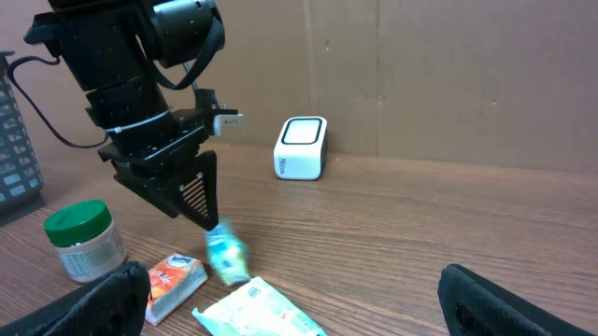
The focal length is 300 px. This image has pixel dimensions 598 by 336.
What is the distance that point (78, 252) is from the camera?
0.352 metres

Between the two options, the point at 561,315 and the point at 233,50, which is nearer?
the point at 561,315

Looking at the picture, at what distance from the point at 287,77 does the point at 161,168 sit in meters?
0.453

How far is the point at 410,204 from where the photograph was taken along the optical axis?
45.7 centimetres

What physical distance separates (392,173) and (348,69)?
220 millimetres

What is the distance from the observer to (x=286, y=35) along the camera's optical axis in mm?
625

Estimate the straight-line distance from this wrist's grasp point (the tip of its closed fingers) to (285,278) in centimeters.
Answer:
27.1

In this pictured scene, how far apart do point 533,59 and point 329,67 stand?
13.17 inches

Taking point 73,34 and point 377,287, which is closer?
point 73,34

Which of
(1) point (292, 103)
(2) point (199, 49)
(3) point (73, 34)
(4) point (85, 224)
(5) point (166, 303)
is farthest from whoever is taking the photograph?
(1) point (292, 103)

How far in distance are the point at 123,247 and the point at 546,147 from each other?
2.184 ft

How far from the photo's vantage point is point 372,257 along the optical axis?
36.5cm

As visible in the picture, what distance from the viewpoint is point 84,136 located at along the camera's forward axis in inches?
38.31

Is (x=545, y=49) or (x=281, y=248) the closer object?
(x=281, y=248)

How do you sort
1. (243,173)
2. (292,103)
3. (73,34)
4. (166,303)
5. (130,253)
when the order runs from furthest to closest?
(292,103)
(243,173)
(130,253)
(166,303)
(73,34)

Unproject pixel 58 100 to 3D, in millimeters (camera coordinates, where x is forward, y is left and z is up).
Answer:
(898, 712, 199)

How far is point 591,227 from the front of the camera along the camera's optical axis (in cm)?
37.1

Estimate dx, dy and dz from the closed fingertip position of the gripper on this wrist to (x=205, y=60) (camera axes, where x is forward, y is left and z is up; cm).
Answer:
(17.3, 8.1, 12.9)

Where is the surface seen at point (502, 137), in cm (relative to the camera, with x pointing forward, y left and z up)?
(51.7, -35.5, 5.0)

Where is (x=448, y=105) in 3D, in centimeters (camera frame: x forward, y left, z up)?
(53.7, -27.0, 10.8)

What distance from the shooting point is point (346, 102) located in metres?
0.625

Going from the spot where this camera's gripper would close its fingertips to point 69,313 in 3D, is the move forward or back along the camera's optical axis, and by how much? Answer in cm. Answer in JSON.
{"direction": "back", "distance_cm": 3.2}

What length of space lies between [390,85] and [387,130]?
8.9 centimetres

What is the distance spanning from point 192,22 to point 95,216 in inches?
10.09

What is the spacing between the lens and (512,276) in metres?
0.316

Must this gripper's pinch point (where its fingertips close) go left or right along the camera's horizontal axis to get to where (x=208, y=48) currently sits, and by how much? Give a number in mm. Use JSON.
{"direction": "left", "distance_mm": 76}

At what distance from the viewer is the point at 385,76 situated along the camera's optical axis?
567 mm
